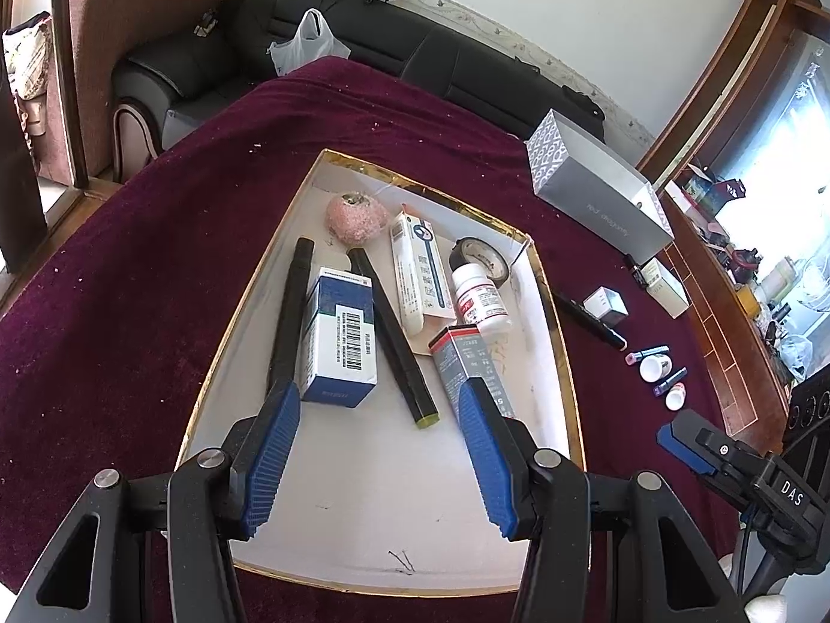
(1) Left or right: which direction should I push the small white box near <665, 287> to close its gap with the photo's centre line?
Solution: left
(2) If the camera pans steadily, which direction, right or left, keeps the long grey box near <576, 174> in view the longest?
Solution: right
